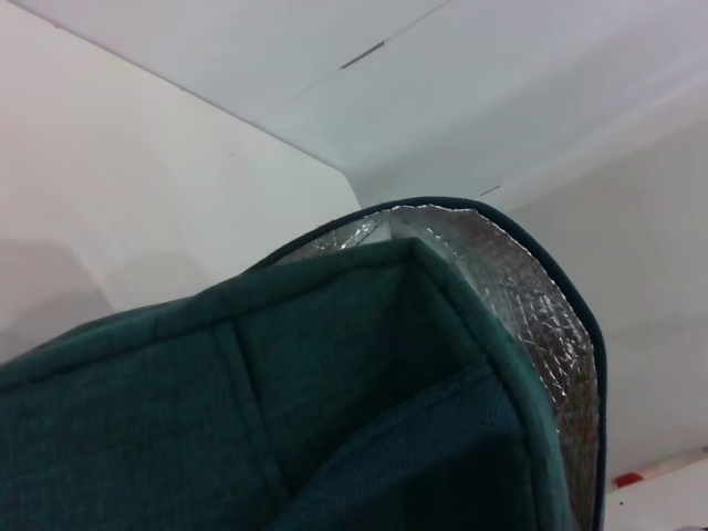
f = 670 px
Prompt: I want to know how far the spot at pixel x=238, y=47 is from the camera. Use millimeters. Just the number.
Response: 495

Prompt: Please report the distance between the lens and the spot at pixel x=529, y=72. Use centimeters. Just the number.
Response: 74

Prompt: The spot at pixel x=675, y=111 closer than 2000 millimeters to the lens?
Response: yes

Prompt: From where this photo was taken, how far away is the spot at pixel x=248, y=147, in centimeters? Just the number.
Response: 60

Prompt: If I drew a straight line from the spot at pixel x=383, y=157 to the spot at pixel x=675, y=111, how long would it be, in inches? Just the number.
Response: 24

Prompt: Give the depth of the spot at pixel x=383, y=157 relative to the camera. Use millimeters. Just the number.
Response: 836

